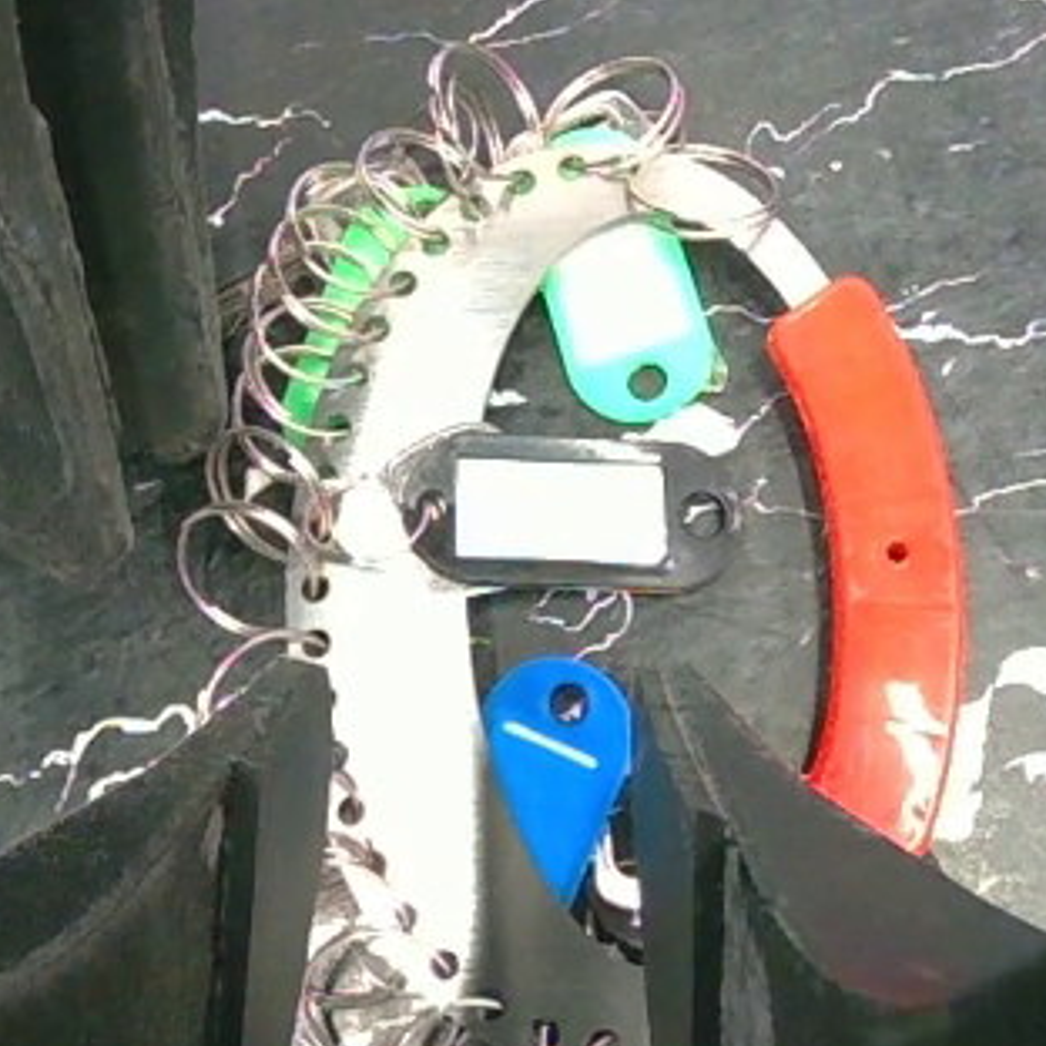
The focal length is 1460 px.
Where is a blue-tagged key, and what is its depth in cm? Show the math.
Position in the image: (561, 725)
Endpoints: (548, 657), (583, 883)
Size in pixels = √((583 - 548)² + (883 - 657)²) = 229 px
True size ≈ 3.1 cm
Distance from the camera = focal length × true size / size in pixels = 1460 × 3.1 / 229 = 19.8 cm
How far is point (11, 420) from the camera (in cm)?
16.5
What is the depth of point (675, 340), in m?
0.218
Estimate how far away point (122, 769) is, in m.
0.214
